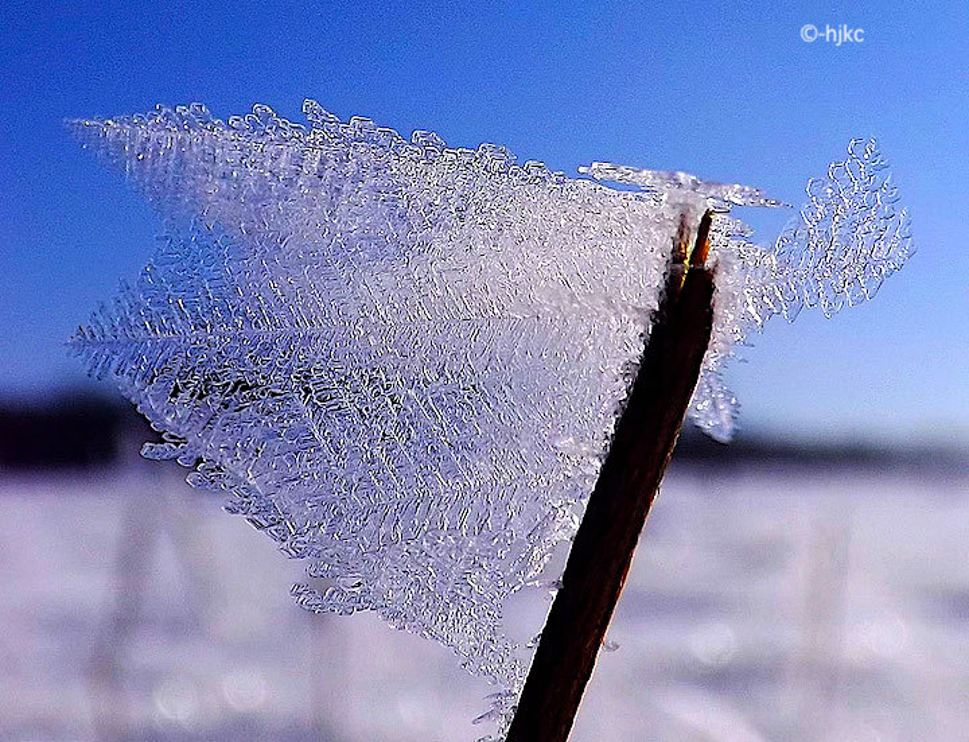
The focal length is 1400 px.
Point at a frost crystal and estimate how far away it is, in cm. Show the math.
Location: (429, 337)
Edges: (86, 357), (901, 263)
Size in the image = sqrt((901 - 86)**2 + (357 - 263)**2) = 820 px
Physical size ~ 4.0 cm
Depth = focal length * physical size / size in the image = 1400 * 4.0 / 820 = 6.8 cm
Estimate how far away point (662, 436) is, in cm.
5.8
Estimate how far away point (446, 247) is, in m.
0.07
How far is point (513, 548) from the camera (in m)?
0.07
